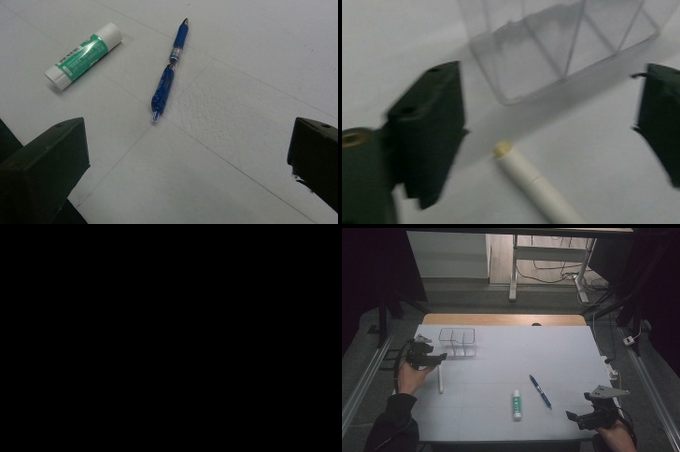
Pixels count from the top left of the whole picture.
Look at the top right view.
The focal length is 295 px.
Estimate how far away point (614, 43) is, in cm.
18.9
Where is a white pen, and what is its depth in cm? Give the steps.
Pixel: (553, 208)
Edge pixels: (549, 221), (568, 203)
Apparent span = sqrt((568 - 549)**2 + (221 - 203)**2) = 26 px
Actual span ~ 1.3 cm
Depth = focal length * actual span / apparent span = 295 * 1.3 / 26 = 14.8 cm
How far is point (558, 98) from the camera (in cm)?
18.5
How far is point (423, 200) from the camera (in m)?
0.086
